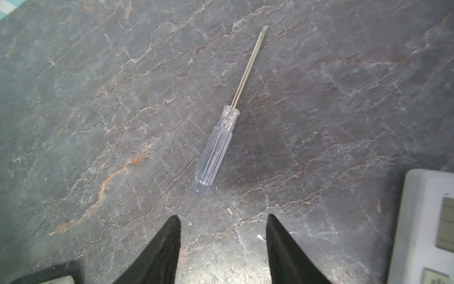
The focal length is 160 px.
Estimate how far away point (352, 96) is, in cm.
12.0
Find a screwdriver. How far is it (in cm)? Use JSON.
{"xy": [221, 134], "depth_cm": 13.3}
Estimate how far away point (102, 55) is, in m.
0.197
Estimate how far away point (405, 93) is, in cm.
11.1
